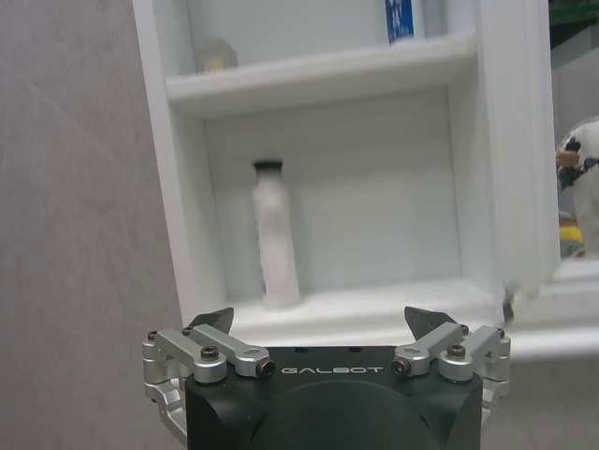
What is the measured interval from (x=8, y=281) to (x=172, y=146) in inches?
12.65

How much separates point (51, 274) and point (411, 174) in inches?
17.68

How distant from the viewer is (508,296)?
296 mm

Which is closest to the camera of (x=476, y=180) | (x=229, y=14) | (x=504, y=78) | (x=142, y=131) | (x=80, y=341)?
(x=504, y=78)

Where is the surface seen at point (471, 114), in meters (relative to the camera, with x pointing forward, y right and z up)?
(0.324, 0.151, 0.101)

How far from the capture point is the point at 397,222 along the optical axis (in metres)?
0.407

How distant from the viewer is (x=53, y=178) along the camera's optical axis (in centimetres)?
44.1

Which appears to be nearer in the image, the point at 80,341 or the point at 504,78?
the point at 504,78

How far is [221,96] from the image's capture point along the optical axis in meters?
0.326

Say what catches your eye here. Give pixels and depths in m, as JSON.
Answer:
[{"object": "dark cap", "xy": [269, 166], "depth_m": 0.360}, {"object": "small pale jar", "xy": [213, 56], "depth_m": 0.348}, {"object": "blue-labelled container", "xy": [401, 19], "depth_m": 0.354}]

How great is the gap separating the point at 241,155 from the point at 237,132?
0.081ft

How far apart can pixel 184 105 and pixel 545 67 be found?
29.7 centimetres

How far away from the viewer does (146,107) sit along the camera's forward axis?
1.383 ft

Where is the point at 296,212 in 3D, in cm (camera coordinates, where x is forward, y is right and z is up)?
(41.5, -0.5, 1.9)

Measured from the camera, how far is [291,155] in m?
0.408

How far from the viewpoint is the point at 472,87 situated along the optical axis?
313mm

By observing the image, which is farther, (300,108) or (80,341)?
(80,341)

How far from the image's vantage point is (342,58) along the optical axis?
30.4 cm
